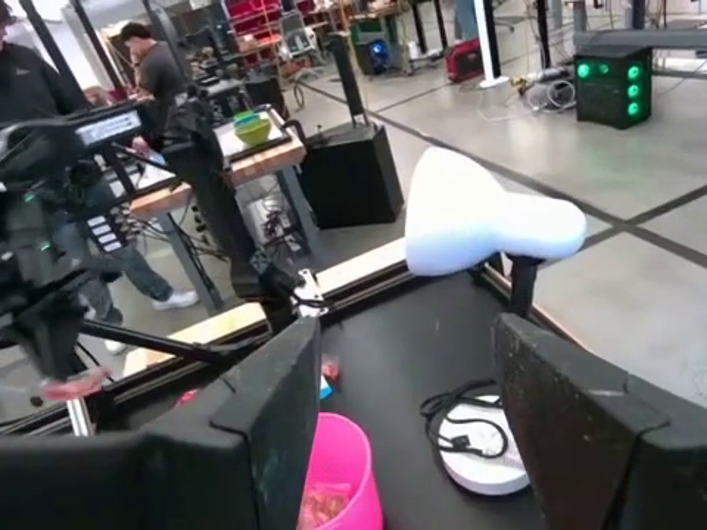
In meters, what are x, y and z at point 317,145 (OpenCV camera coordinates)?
(-0.221, -0.739, 2.939)

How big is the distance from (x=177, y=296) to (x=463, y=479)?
2471mm

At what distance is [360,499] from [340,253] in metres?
2.392

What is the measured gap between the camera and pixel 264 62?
4846 millimetres

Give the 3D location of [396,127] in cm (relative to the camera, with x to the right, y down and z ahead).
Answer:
(43.4, -137.2, 474.2)

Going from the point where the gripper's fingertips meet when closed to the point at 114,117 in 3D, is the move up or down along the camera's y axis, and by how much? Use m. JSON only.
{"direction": "up", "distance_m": 0.197}

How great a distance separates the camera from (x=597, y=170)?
9.292 feet

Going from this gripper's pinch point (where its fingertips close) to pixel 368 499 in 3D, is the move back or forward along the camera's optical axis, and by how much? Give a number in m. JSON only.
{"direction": "forward", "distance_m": 0.369}

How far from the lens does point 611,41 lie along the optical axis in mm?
3185

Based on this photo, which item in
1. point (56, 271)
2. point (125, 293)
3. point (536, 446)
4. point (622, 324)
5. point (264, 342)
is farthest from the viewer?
point (125, 293)

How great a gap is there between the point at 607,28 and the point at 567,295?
8.100ft

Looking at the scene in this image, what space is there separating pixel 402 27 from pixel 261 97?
251.0 centimetres

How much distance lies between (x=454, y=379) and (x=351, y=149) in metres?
2.308

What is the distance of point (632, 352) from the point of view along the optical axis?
5.403ft

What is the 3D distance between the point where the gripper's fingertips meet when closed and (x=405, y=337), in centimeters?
70.5

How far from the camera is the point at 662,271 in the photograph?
1941 millimetres

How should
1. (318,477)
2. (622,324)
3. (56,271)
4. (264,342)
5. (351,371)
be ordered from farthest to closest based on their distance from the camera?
(622,324) > (264,342) > (351,371) > (318,477) > (56,271)

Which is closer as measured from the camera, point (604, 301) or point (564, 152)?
point (604, 301)

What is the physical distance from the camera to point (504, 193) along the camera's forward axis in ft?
1.442

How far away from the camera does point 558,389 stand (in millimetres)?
77

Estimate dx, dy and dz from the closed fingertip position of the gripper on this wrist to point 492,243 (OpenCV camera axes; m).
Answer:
(0.115, -0.037, 0.325)

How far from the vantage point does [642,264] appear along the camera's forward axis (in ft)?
6.630

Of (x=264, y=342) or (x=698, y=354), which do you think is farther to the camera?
(x=698, y=354)

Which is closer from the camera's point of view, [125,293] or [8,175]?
[8,175]

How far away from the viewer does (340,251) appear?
2849 mm

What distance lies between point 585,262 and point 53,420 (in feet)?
6.733

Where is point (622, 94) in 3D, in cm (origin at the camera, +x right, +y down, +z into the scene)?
(178.2, -112.7, 311.3)
